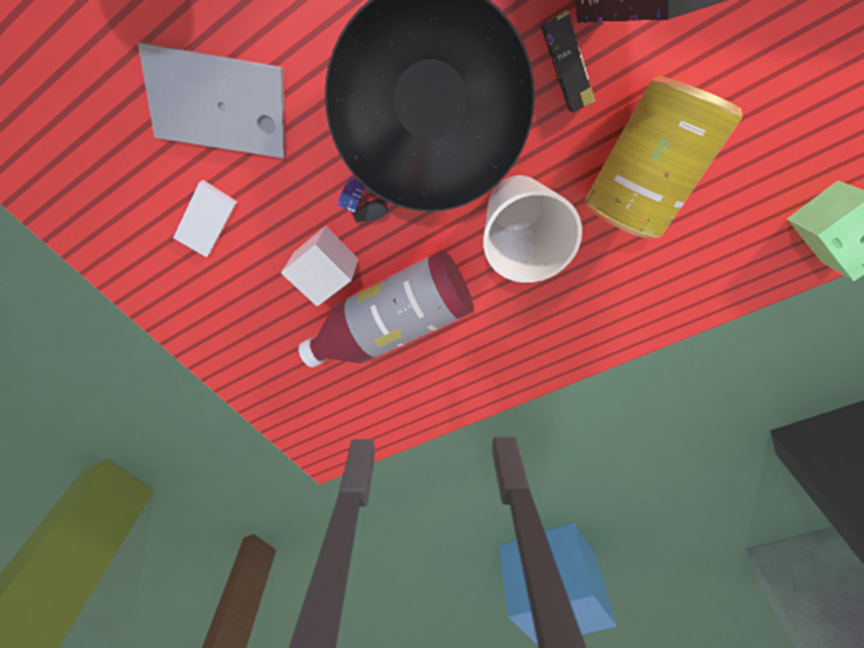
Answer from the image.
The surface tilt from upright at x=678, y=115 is 56 degrees.
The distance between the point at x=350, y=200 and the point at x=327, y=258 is 6.3 cm.
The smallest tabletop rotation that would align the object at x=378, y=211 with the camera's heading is 74 degrees.
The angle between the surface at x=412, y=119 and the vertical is 90 degrees.
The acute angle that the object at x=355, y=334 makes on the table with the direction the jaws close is 29 degrees.
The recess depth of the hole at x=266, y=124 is 0.7 cm.
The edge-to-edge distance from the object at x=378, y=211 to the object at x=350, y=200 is 0.6 cm.
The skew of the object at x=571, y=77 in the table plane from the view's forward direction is 29 degrees.
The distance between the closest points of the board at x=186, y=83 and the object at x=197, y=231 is 3.5 cm.
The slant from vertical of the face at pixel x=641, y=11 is 0 degrees.
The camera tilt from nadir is 34 degrees.
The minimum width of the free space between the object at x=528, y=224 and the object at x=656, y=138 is 2.4 cm.
